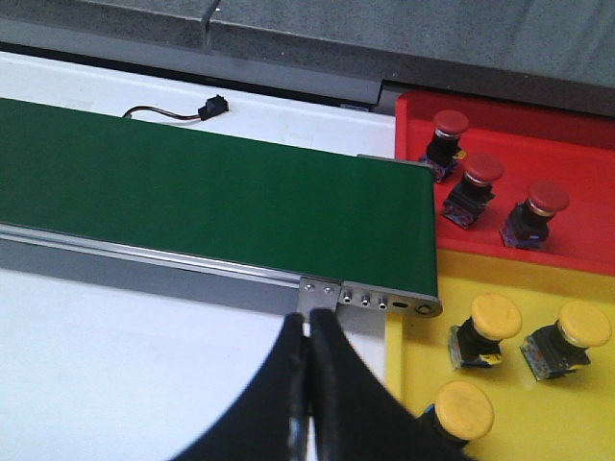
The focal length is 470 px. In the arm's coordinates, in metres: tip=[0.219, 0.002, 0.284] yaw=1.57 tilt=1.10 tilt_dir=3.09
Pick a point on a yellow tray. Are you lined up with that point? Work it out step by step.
Yellow tray: pixel (560, 418)
Where the gripper would land if it went straight down: below the picture
Offset right in the picture ~ 0.223 m
Offset up in the picture ~ 0.084 m
Picture right, in the arm's axes = (cos(yaw), sin(yaw)) = (cos(1.57), sin(1.57)) = (0.001, 1.000)
Picture up, in the arm's axes = (-sin(yaw), cos(yaw)) = (-1.000, 0.001)
Move = offset right * picture right + offset up * picture up = 0.223 * (0.001, 1.000) + 0.084 * (-1.000, 0.001) = (-0.084, 0.223) m
Goal = tip + move = (0.219, 0.002) + (-0.084, 0.223) = (0.135, 0.225) m
Distance to move = sqrt((-0.084)**2 + 0.223**2) = 0.238 m
Lined up (within 0.02 m)? 0.238 >= 0.02, so no
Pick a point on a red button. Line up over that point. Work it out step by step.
Red button: pixel (452, 122)
Where the gripper would land if it went straight down: below the picture
Offset right in the picture ~ 0.168 m
Offset up in the picture ~ 0.359 m
Picture right, in the arm's axes = (cos(yaw), sin(yaw)) = (cos(1.57), sin(1.57)) = (0.001, 1.000)
Picture up, in the arm's axes = (-sin(yaw), cos(yaw)) = (-1.000, 0.001)
Move = offset right * picture right + offset up * picture up = 0.168 * (0.001, 1.000) + 0.359 * (-1.000, 0.001) = (-0.359, 0.168) m
Goal = tip + move = (0.219, 0.002) + (-0.359, 0.168) = (-0.140, 0.170) m
Distance to move = sqrt((-0.359)**2 + 0.168**2) = 0.396 m
Lined up before moving (within 0.02 m)? 0.396 >= 0.02, so no
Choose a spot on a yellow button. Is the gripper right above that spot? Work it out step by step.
Yellow button: pixel (464, 410)
Where the gripper would land if it went straight down: below the picture
Offset right in the picture ~ 0.115 m
Offset up in the picture ~ 0.061 m
Picture right, in the arm's axes = (cos(yaw), sin(yaw)) = (cos(1.57), sin(1.57)) = (0.001, 1.000)
Picture up, in the arm's axes = (-sin(yaw), cos(yaw)) = (-1.000, 0.001)
Move = offset right * picture right + offset up * picture up = 0.115 * (0.001, 1.000) + 0.061 * (-1.000, 0.001) = (-0.061, 0.115) m
Goal = tip + move = (0.219, 0.002) + (-0.061, 0.115) = (0.158, 0.117) m
Distance to move = sqrt((-0.061)**2 + 0.115**2) = 0.130 m
Lined up (within 0.02 m)? 0.130 >= 0.02, so no
